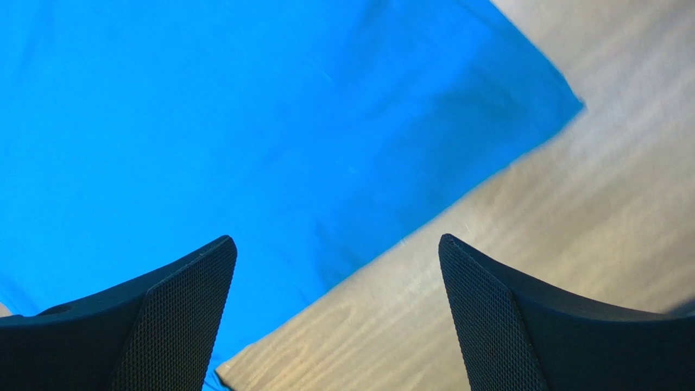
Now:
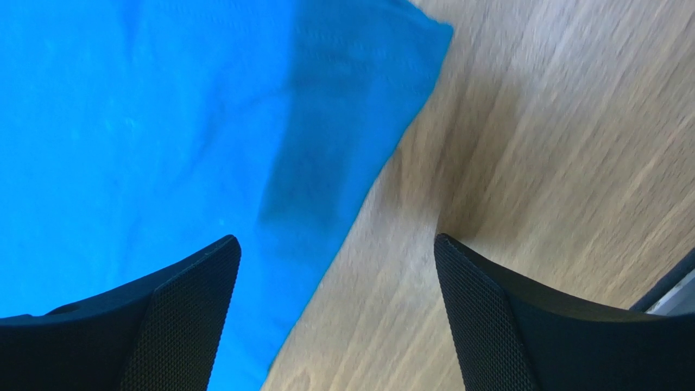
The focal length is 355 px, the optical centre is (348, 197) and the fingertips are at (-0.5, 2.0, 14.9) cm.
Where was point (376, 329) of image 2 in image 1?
[425, 290]
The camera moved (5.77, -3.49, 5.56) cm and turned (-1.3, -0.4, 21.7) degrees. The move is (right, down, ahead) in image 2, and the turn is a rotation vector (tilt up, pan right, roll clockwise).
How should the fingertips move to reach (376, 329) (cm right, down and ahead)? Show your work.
Match in image 1: (425, 290)
Lens distortion: small
Without the rotation = (425, 290) rotated by (1.3, 0.4, -21.7) degrees = (455, 246)
Shift in y = 246 - 329 = -83 px
Pixels from centre = 246 - 197 = 49 px
Depth = (focal length × move down - pixels from centre × move ahead) / shift = (355 × (-3.49) - 49 × 5.56) / (-83) = (-1238.95 - 272.44) / (-83) = -1511.39 / (-83) = 18.2 cm
Right of the camera = (x - centre x) × depth / focal length = (376 - 348) × 18.2 / 355 = 1.4 cm
Down from the camera = (y - centre y) × depth / focal length = (329 - 197) × 18.2 / 355 = 6.8 cm
From the fingertips = (right, down, depth) - fingertips = (1.4, 6.8, 18.2) - (-0.5, 2.0, 14.9) = (1.9, 4.8, 3.3) cm
Would the fingertips close on that exact spot? no
